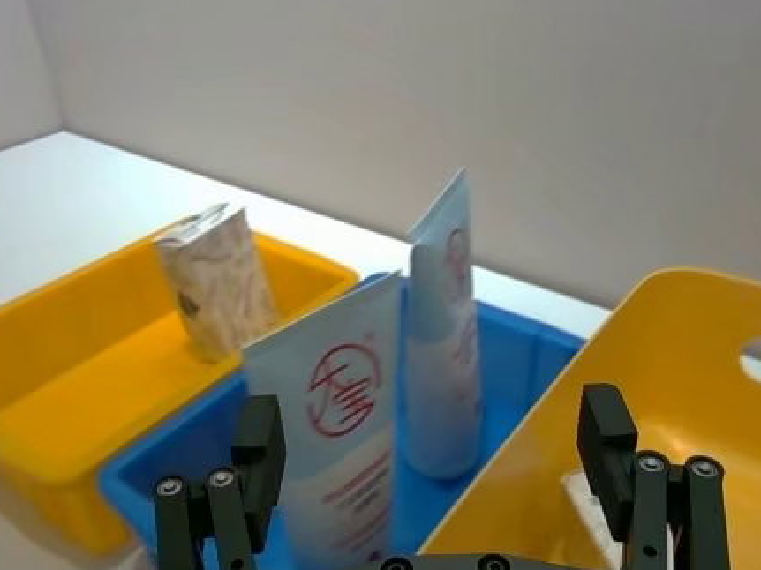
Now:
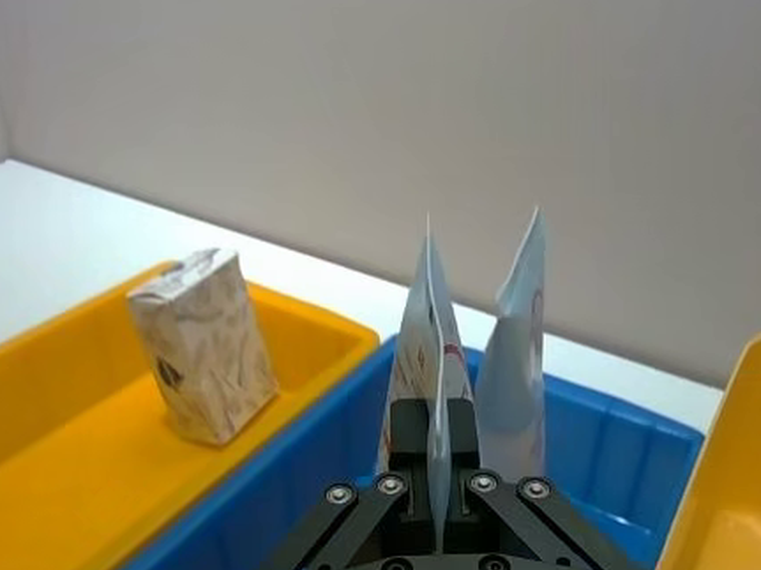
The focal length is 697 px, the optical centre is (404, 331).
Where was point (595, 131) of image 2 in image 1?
[547, 102]
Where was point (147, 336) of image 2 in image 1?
[169, 273]
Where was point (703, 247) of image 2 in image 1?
[637, 202]
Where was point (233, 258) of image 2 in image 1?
[241, 211]
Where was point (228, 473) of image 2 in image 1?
[227, 374]
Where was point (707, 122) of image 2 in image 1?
[634, 94]
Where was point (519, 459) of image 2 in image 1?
[441, 359]
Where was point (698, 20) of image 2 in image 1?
[622, 7]
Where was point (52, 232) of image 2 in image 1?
[97, 193]
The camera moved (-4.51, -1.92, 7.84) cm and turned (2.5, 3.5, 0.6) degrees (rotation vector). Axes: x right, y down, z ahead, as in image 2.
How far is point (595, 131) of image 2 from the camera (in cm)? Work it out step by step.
In image 1: (547, 102)
Lens distortion: small
Without the rotation = (547, 102) rotated by (-2.5, -3.5, -0.6) degrees = (499, 136)
Parallax in x = 499 - 595 = -96 px
Pixels from centre = 499 - 404 = 95 px
Depth = (focal length * move right - pixels from centre * move ahead) / parallax = (697 * (-4.51) - 95 * 7.84) / (-96) = (-3143.47 - 744.8) / (-96) = -3888.27 / (-96) = 40.5 cm
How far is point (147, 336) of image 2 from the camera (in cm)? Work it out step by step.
In image 1: (169, 273)
Lens distortion: small
Without the rotation = (169, 273) rotated by (-2.5, -3.5, -0.6) degrees = (121, 305)
Parallax in y = 305 - 336 = -31 px
Pixels from centre = 305 - 331 = -26 px
Depth = (focal length * move down - pixels from centre * move ahead) / parallax = (697 * (-1.92) - (-26) * 7.84) / (-31) = (-1338.24 - (-203.84)) / (-31) = -1134.4 / (-31) = 36.6 cm
